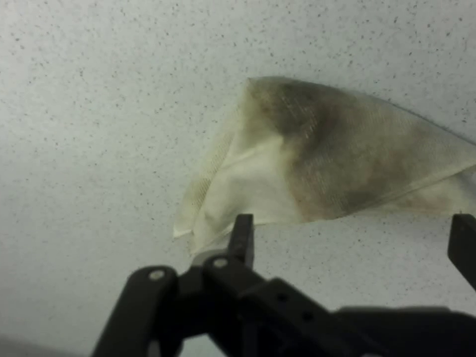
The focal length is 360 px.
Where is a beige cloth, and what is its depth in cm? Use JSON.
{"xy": [323, 155], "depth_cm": 25.0}
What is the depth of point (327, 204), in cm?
25.9
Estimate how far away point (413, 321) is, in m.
0.09
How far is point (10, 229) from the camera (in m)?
0.38
